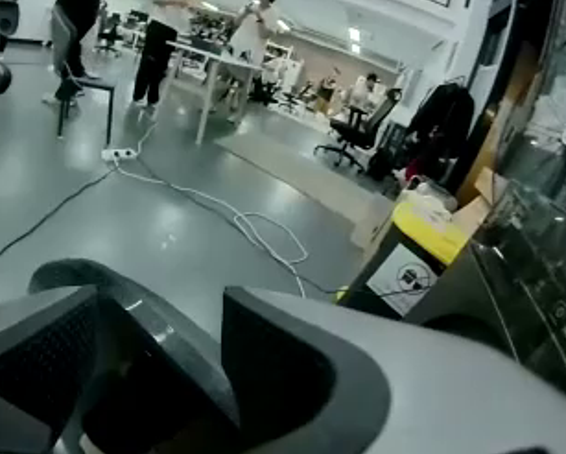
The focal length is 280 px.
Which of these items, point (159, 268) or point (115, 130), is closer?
point (159, 268)

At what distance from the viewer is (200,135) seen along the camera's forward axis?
2.202 m

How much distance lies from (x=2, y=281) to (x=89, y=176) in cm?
78.1

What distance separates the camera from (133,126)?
1944 millimetres

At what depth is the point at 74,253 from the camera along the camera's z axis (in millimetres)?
860

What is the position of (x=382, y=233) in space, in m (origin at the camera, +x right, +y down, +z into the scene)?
(0.577, 0.048, 1.758)

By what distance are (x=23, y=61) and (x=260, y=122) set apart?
3.460 metres

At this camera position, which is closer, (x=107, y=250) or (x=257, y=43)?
(x=107, y=250)

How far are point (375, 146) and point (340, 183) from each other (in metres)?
1.498

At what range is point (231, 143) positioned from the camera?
2.641m

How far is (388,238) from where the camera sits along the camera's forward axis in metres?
1.156

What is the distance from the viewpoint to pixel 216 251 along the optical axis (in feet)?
4.296

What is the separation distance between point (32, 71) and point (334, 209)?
3.531 meters

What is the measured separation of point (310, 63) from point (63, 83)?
6.210m

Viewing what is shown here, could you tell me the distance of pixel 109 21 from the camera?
409.3cm

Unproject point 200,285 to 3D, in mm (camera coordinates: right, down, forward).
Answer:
(-313, 240, 1109)

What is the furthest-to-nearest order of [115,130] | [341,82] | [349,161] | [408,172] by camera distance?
[341,82]
[349,161]
[408,172]
[115,130]

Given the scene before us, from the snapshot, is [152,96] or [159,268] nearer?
[159,268]

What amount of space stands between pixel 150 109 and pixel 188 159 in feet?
3.492

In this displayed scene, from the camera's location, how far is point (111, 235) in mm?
1029

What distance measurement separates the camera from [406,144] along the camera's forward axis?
3.554 meters

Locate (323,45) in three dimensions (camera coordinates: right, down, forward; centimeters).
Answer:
(125.9, -410.8, 605.6)

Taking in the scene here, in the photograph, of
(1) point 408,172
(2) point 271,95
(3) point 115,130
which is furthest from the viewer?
(2) point 271,95
